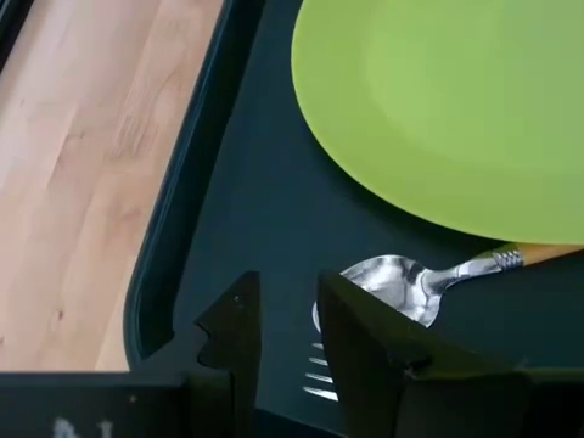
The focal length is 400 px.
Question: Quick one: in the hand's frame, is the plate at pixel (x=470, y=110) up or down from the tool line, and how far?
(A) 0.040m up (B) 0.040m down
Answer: A

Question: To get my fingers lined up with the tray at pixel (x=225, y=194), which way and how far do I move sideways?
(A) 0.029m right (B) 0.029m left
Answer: B

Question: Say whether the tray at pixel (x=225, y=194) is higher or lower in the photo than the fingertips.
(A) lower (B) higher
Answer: B

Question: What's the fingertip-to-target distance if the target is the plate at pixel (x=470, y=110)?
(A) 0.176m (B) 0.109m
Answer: A

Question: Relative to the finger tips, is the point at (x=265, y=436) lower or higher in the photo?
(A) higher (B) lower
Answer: B

